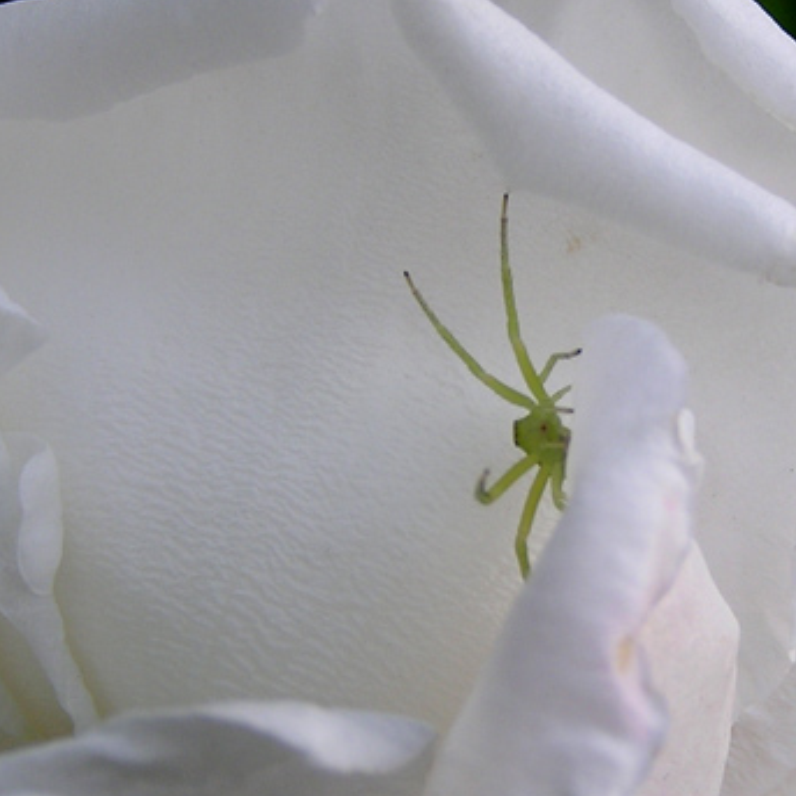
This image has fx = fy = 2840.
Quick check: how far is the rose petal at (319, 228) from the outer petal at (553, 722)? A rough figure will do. Approx. 0.03 metres.
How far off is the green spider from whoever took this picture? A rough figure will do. Approx. 0.13 metres.
